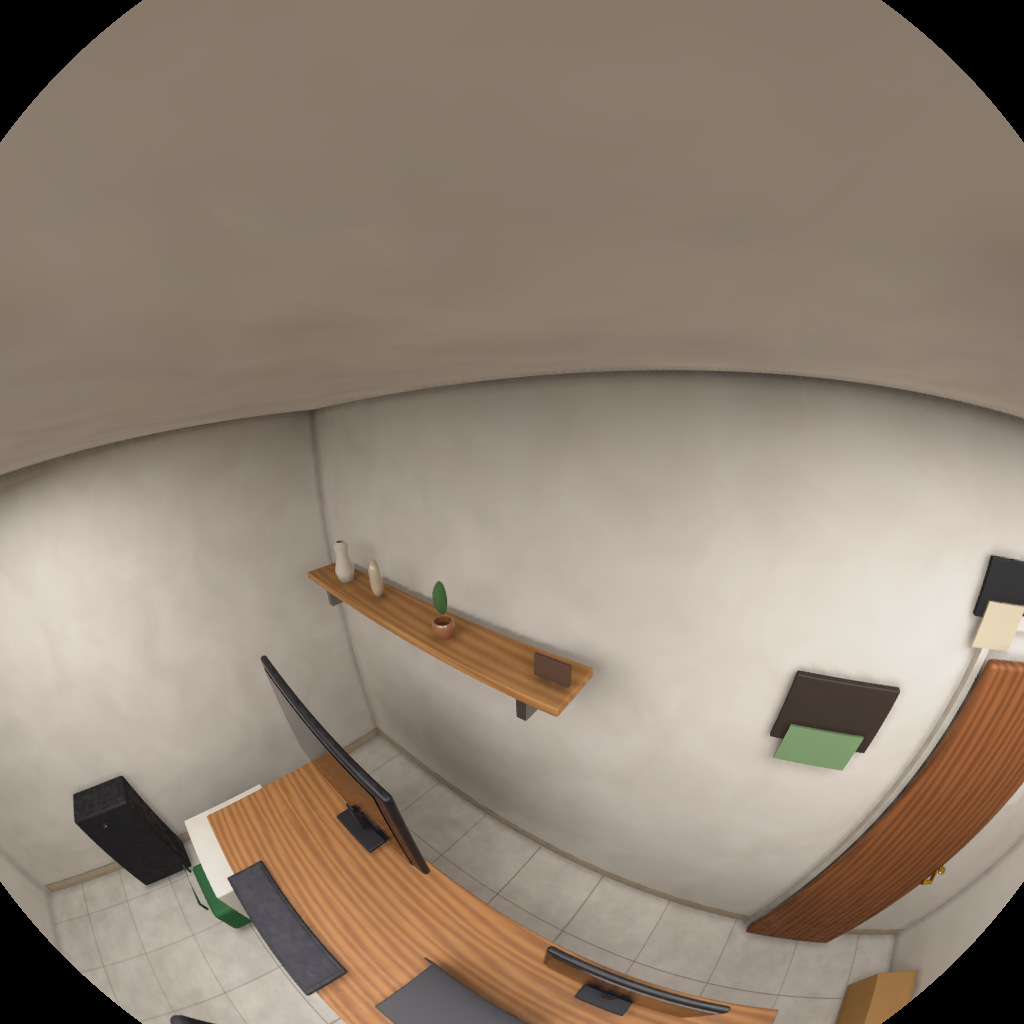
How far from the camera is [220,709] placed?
1.650 m

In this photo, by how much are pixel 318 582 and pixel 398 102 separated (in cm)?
200.3

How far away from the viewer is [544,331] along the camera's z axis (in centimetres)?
45.5

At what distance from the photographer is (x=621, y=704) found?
1168 mm

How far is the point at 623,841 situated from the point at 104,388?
234.0 centimetres

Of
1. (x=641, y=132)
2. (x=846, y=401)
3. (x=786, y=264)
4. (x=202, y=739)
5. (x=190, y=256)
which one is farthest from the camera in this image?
(x=202, y=739)

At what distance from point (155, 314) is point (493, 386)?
1083 mm

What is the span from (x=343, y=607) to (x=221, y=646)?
35.39 inches

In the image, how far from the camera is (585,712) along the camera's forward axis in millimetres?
1276

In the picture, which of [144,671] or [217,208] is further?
[144,671]

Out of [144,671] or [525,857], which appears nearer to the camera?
[144,671]

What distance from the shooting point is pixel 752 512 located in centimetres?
80.3

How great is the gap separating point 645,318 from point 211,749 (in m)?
2.960

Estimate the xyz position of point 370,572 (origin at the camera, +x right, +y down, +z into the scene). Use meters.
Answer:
(-0.598, 0.256, 1.521)

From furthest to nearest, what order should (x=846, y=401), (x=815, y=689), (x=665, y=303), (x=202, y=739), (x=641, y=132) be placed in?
(x=202, y=739) > (x=815, y=689) > (x=846, y=401) > (x=665, y=303) > (x=641, y=132)

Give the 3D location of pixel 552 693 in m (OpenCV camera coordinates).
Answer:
(0.115, 0.514, 0.991)

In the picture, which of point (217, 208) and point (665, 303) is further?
point (665, 303)

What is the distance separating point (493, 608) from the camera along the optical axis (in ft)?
4.712

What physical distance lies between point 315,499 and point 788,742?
8.463 feet

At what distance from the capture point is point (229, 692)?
171.2cm

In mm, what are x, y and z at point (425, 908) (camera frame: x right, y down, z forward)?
(-344, 1579, 893)

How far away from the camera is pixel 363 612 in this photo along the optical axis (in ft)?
4.873

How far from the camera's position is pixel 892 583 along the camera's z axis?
0.584 m
